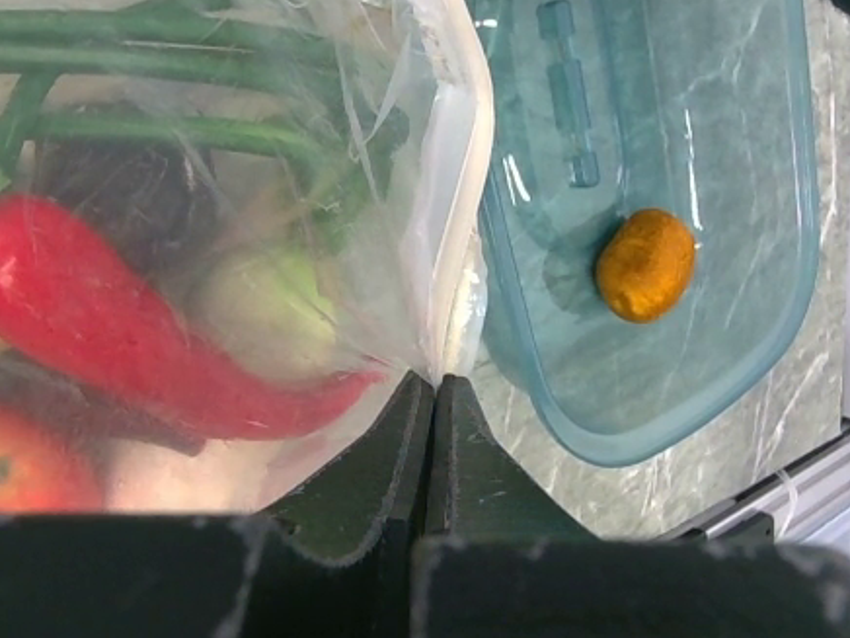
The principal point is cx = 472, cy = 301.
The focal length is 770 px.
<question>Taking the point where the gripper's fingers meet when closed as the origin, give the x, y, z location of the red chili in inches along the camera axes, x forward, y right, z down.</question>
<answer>(4.3, -5.8, -1.2)</answer>
